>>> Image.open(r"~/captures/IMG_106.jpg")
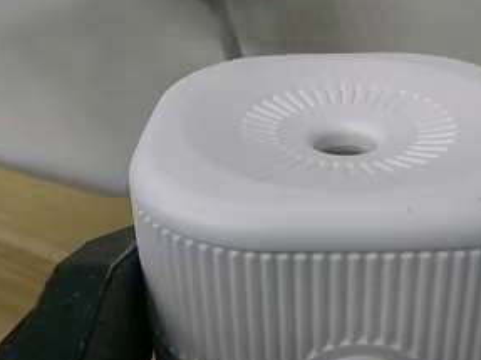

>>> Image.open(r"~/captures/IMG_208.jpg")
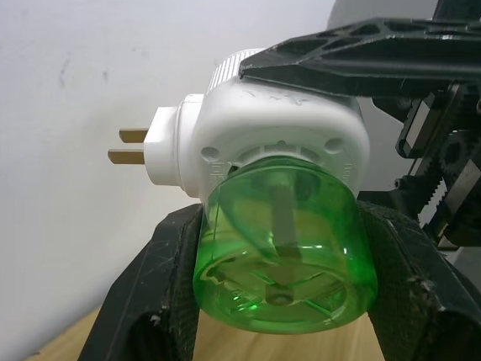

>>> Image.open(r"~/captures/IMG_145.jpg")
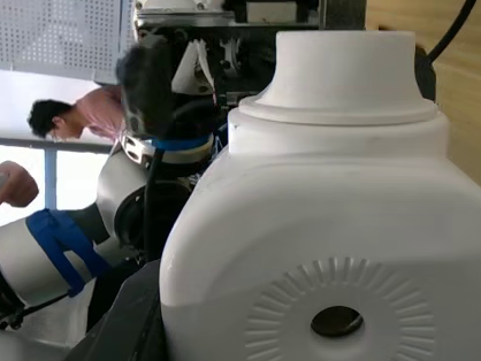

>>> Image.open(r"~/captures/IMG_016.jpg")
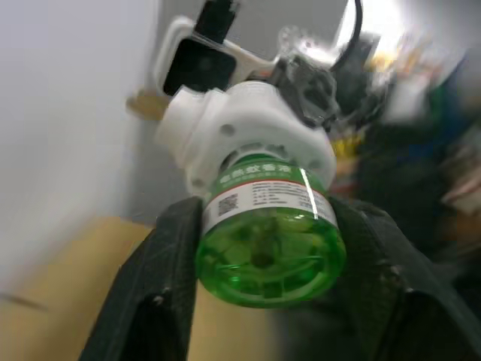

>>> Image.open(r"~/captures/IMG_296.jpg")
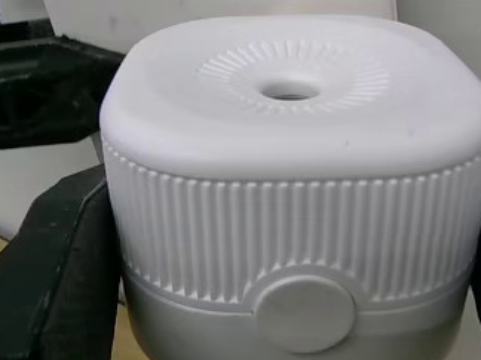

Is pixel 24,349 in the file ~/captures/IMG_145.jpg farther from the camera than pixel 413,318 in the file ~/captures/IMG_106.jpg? Yes.
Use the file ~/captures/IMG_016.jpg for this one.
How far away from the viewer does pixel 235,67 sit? 8.1in.
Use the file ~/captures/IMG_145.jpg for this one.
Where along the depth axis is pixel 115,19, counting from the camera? 56.5in.
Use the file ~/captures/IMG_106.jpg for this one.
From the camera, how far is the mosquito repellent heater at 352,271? 2.6in.
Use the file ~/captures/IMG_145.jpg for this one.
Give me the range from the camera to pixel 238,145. 2.9in.
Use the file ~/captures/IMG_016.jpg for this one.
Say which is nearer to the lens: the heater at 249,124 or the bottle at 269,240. The bottle.
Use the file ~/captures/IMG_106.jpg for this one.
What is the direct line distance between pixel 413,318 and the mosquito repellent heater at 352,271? 0.4in.
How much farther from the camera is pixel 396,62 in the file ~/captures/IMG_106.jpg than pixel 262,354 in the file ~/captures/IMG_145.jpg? 1.5in.
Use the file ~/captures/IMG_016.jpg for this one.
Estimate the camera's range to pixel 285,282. 3.4in.
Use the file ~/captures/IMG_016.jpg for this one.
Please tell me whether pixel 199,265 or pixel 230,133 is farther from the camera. Pixel 230,133.
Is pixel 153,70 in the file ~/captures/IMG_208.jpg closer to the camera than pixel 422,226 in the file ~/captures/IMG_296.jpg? No.
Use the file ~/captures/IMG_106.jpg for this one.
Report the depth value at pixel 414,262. 2.6in.
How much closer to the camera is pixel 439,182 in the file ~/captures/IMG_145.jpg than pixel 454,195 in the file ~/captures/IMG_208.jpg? 1.7in.
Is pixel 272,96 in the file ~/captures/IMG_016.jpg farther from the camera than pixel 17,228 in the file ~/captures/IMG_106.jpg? No.
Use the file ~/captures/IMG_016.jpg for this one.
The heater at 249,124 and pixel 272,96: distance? 0.8in.
